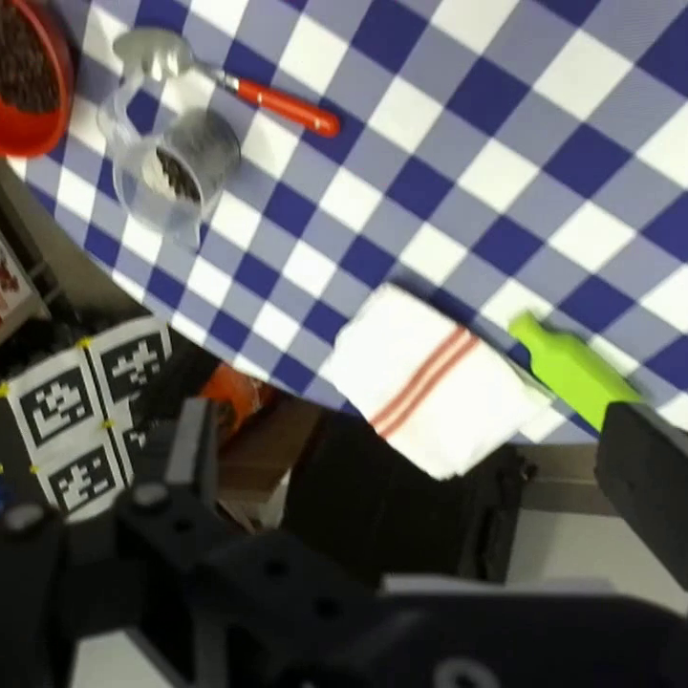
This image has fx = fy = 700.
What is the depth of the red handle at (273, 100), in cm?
57.2
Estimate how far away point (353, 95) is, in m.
0.530
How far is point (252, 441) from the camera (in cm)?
190.1
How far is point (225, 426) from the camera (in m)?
1.937
